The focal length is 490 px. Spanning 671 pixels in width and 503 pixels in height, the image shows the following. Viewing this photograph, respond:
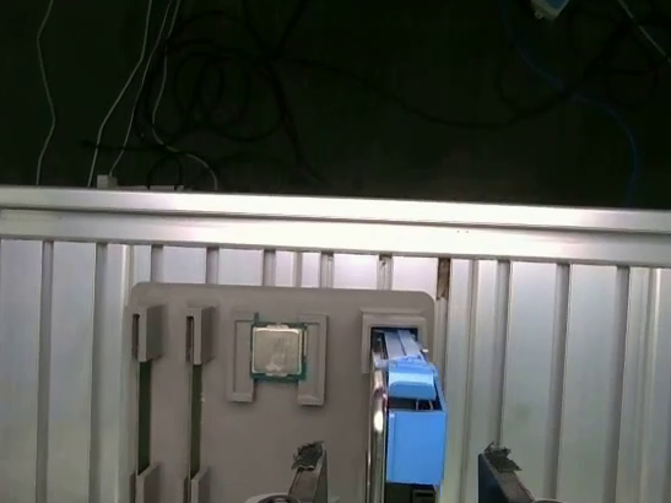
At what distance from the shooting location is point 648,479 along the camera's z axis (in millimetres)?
312

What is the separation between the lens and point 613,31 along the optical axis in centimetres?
112.5

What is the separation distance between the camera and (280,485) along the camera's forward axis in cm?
32.4

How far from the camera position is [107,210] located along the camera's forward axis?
34.3 centimetres

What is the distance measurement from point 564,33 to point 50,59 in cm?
125.8

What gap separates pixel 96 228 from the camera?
344 mm

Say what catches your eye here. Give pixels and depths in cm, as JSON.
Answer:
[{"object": "disk", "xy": [409, 430], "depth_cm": 16.9}, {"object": "CPU", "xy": [277, 350], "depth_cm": 31.3}, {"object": "grey fixture plate", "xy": [339, 337], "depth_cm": 32.1}]

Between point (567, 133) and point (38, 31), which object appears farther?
point (38, 31)

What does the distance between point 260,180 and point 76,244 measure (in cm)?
85.3

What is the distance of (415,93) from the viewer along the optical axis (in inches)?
45.50

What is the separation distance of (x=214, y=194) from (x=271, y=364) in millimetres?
123

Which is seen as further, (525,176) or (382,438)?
(525,176)

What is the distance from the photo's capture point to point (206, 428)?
329 mm

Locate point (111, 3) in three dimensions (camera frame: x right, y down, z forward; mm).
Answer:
(-556, -615, 1232)

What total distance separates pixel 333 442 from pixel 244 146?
970mm

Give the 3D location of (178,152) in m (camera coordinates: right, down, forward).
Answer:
(-0.382, -0.240, 1.203)

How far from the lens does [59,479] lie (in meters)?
0.34

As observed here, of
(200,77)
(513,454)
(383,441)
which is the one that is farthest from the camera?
(200,77)
